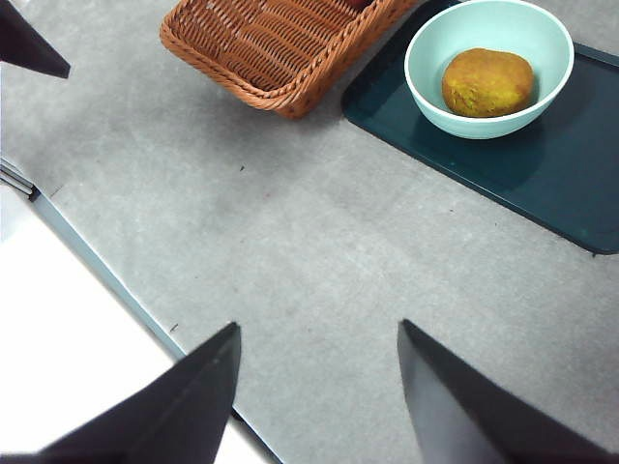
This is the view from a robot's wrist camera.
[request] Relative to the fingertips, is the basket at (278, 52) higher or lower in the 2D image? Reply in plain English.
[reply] In the 2D image, the basket at (278, 52) appears higher than the fingertips.
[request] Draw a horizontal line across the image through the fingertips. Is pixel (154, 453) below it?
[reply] Yes.
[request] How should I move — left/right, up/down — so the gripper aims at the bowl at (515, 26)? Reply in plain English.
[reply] Move 6.3 inches right and 3.9 inches up.
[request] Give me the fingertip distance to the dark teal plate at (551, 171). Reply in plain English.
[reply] About 11.5 inches.
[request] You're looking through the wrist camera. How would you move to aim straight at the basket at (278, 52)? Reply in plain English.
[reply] Slide 1.6 inches left and 3.2 inches up.
